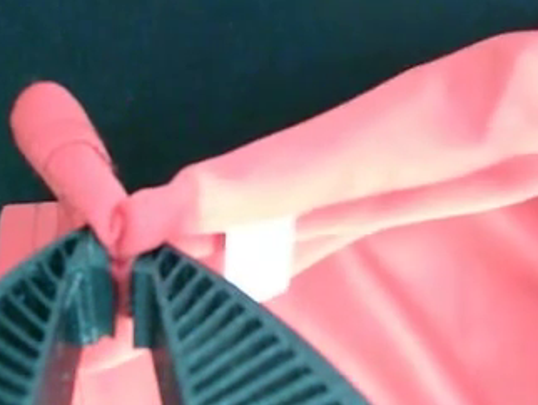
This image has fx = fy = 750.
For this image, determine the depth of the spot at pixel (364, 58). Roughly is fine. ~20 centimetres
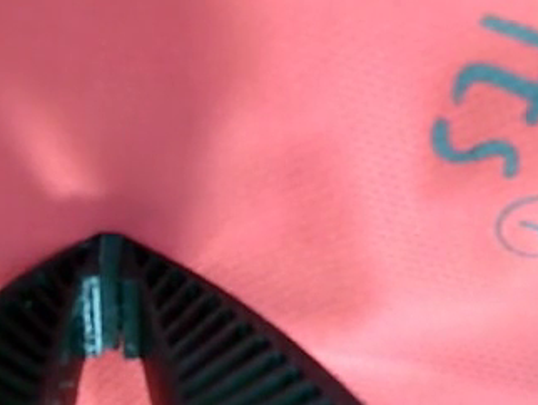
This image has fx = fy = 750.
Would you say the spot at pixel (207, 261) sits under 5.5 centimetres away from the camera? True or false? false
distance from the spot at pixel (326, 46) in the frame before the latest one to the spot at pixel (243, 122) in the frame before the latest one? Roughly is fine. ~3 centimetres
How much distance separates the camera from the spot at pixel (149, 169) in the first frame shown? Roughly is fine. ~20 centimetres
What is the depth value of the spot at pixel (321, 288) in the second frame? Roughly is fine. ~13 centimetres
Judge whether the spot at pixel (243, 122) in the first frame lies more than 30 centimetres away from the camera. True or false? false
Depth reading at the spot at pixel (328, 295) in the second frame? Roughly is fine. ~13 centimetres
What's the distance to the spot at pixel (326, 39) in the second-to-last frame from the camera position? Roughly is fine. ~20 centimetres
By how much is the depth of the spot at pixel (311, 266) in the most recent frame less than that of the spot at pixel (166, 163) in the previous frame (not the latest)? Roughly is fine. 7 centimetres
